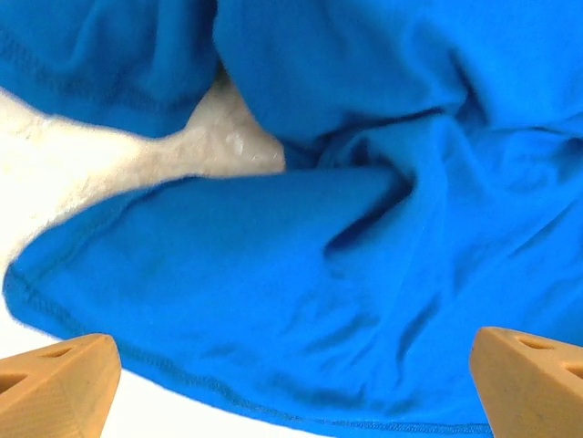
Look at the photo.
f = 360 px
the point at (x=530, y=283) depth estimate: 22.7 cm
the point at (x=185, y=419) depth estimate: 18.8 cm
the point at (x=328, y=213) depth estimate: 15.1 cm
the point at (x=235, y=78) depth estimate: 13.9 cm
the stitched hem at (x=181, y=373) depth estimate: 18.0 cm
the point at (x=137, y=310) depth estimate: 15.7 cm
